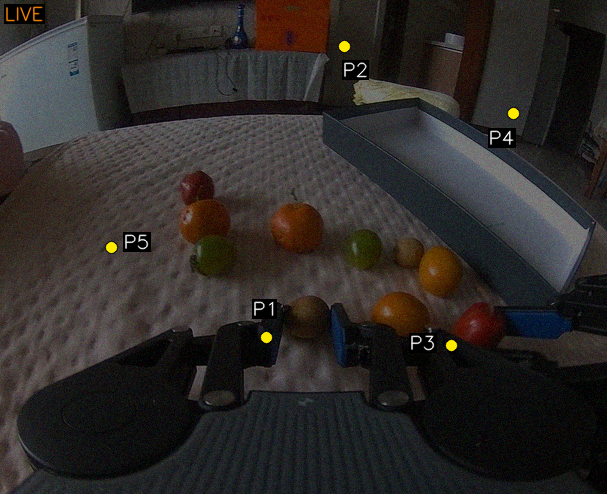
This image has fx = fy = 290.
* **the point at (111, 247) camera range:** 8.4 in.
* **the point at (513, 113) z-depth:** 86.9 in.
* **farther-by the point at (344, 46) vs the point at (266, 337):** 63.3 in.
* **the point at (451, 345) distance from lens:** 3.3 in.
